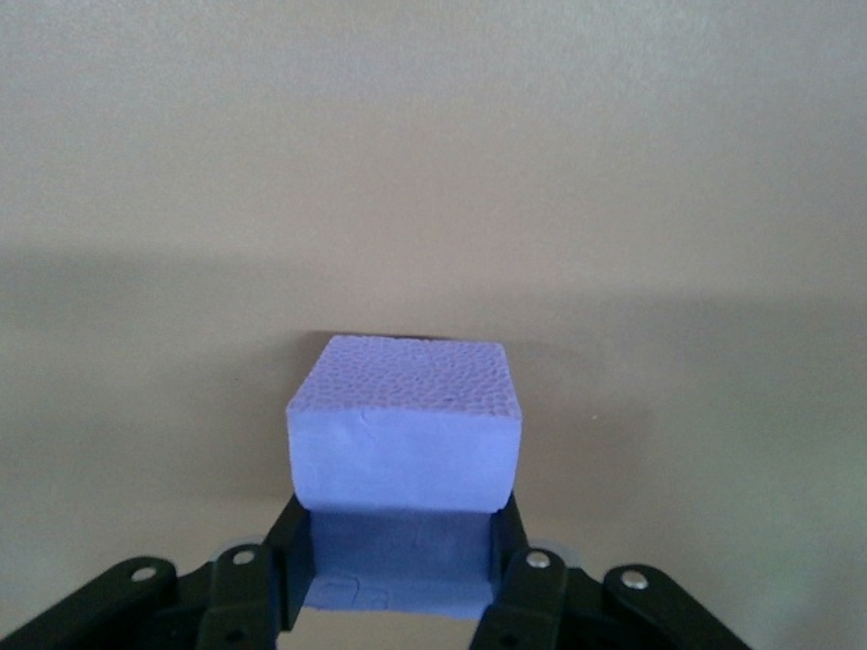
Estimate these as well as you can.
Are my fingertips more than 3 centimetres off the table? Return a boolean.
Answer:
true
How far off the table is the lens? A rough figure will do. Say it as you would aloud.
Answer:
twenty centimetres
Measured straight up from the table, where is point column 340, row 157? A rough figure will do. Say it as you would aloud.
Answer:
zero centimetres
